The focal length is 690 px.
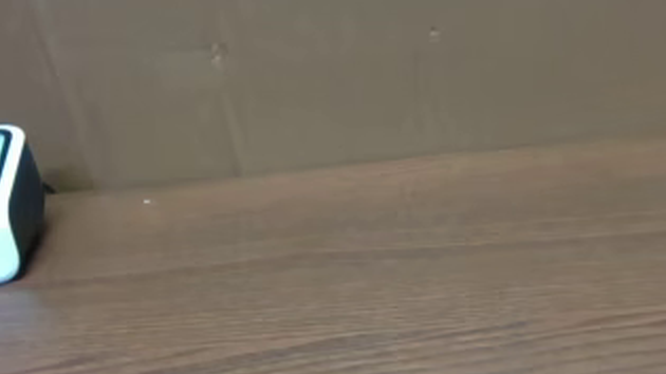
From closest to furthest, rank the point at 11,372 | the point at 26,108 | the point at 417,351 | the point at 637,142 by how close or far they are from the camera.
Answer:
the point at 417,351
the point at 11,372
the point at 637,142
the point at 26,108

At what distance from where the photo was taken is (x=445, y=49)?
602mm

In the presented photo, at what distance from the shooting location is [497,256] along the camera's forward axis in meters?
0.469

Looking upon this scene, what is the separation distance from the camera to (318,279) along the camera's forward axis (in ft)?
1.567

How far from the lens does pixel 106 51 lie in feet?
2.068

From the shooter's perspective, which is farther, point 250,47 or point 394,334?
point 250,47

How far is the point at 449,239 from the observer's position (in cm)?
50.0

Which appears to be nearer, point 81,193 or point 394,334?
point 394,334

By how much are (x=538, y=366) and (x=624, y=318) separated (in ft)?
0.216

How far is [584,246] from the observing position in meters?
0.463

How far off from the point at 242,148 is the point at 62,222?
0.561 ft

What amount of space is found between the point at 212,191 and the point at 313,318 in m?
0.240

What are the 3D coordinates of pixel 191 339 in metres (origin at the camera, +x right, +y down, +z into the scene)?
(-0.088, 0.096, 0.440)

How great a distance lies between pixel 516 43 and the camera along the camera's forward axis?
0.594 m

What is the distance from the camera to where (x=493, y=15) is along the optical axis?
0.586 m

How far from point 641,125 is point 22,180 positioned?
0.542m

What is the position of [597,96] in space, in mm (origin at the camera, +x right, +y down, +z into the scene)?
(243, -83, 609)

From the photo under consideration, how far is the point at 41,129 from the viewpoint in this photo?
0.671 meters

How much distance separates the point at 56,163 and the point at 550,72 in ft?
1.562

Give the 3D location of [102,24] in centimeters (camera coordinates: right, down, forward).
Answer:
(-20.0, -14.3, 61.8)

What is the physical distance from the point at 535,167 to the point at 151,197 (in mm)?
352

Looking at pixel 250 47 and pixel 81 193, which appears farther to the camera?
pixel 81 193

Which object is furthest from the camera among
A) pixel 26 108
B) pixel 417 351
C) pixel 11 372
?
pixel 26 108
